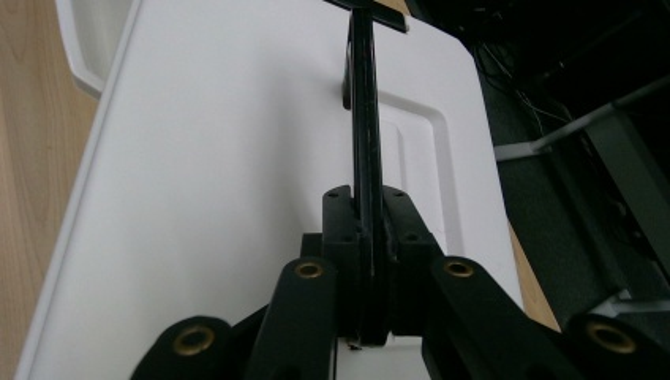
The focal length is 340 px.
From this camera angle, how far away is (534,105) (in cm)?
170.4

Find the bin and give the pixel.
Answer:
(81,38)

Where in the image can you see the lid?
(222, 159)

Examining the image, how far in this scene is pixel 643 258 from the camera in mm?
1691

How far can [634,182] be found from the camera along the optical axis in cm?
131.8

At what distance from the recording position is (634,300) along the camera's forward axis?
56.09 inches

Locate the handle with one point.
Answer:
[364, 119]

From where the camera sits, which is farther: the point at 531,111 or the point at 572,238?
the point at 531,111

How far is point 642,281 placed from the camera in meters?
1.624

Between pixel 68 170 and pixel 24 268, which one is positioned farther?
pixel 68 170

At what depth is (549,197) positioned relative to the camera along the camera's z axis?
1.545 meters

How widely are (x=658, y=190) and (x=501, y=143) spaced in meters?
0.565

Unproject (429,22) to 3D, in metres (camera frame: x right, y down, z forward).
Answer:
(0.447, -0.786, 1.616)

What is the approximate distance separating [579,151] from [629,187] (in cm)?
46.9

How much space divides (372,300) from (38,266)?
274 millimetres

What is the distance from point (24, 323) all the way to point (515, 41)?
2.207 meters

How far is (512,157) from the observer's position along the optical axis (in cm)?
149.6

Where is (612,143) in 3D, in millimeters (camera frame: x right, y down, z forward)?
(1092, -182, 1338)

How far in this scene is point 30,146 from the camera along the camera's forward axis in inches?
10.58

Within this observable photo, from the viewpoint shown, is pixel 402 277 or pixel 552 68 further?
pixel 552 68
